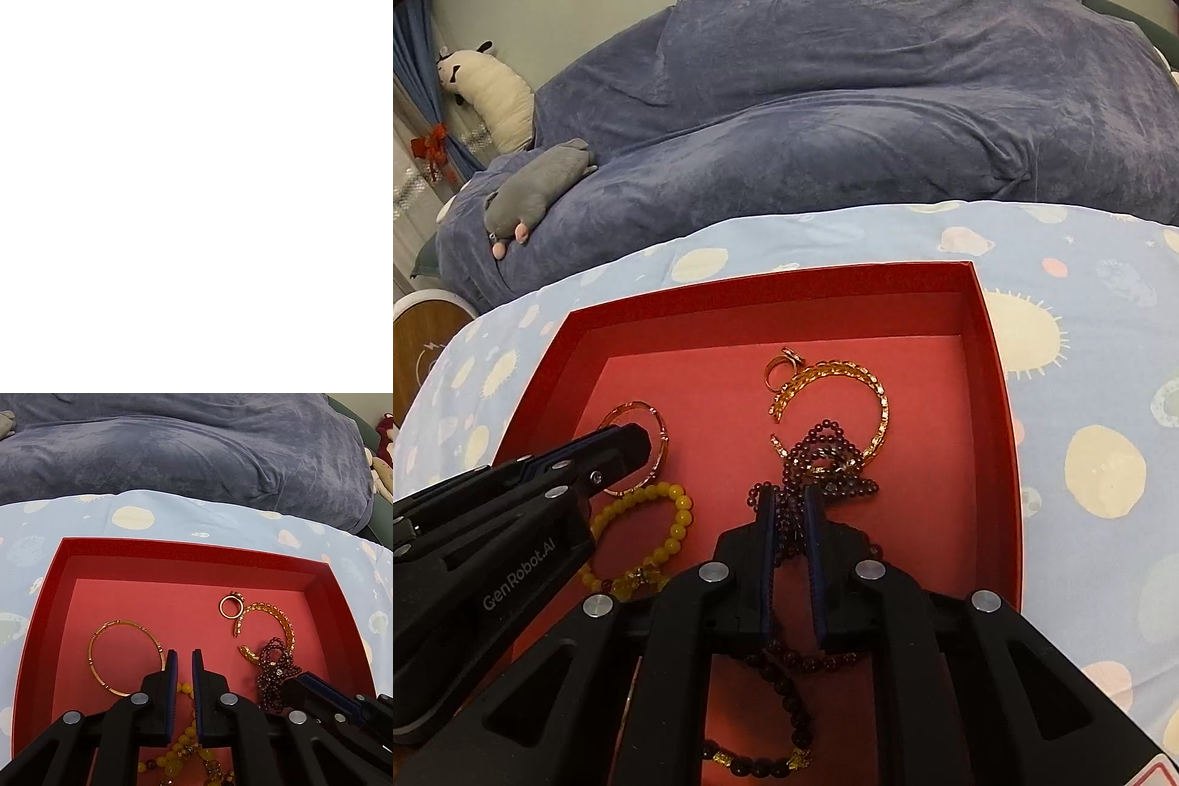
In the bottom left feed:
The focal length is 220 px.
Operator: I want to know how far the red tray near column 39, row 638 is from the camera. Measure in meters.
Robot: The red tray near column 39, row 638 has a depth from the camera of 0.11 m.
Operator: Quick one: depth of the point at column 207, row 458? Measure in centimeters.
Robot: The depth of the point at column 207, row 458 is 62 cm.
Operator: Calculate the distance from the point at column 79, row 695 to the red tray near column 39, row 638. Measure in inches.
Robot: The direct distance between the point at column 79, row 695 and the red tray near column 39, row 638 works out to 2 in.
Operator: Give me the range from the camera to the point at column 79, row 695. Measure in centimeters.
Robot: Looking through the camera, the point at column 79, row 695 is about 13 cm away.
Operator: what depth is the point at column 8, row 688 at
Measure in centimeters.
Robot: From where the picture was taken, the point at column 8, row 688 is about 11 cm away.
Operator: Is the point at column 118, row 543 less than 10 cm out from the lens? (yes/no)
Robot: No
